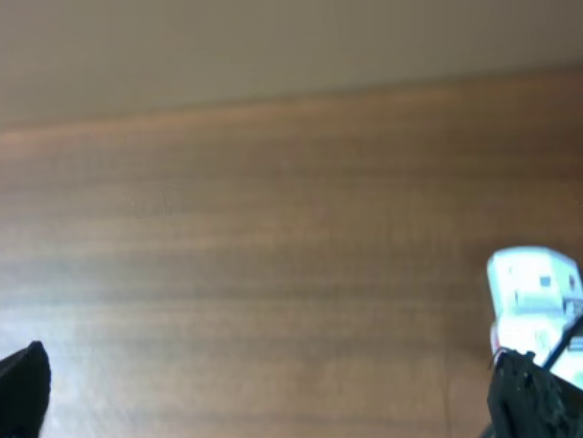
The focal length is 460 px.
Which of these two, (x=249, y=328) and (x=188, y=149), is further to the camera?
(x=188, y=149)

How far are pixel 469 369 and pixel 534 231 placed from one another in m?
0.14

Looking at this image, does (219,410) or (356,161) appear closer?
(219,410)

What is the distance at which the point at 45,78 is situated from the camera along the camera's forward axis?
1.581 ft

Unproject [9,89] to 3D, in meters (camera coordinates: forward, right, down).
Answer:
(0.495, -0.319, -0.146)

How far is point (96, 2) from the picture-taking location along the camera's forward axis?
402mm

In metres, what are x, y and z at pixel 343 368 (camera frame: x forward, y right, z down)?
(0.380, 0.042, 0.121)

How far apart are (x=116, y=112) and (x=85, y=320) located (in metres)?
0.25

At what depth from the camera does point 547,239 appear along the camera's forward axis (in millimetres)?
408

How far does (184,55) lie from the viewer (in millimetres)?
461

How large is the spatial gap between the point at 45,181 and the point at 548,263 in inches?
19.84

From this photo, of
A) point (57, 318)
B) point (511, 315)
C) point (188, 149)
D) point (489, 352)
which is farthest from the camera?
point (188, 149)

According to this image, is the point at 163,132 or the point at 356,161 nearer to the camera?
the point at 356,161

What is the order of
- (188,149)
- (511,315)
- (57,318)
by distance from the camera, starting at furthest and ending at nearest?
(188,149) > (57,318) > (511,315)

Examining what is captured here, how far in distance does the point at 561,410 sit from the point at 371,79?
464 millimetres

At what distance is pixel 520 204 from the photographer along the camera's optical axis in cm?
42.5

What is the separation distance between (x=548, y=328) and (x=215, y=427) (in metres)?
0.26

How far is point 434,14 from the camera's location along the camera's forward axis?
0.43m

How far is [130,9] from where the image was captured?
1.349ft

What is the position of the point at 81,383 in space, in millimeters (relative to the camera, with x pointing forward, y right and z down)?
(397, -185, 144)

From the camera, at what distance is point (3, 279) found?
452 mm

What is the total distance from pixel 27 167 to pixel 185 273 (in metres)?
0.25

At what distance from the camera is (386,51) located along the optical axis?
1.528 feet
